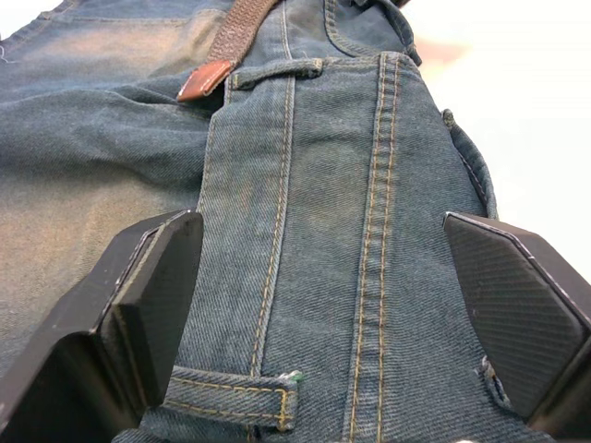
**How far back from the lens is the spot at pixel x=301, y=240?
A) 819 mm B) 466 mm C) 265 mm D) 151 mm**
D) 151 mm

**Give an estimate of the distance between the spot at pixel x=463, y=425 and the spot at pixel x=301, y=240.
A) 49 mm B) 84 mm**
B) 84 mm

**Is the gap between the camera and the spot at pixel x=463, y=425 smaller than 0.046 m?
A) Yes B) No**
B) No

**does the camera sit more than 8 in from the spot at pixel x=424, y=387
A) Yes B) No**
B) No

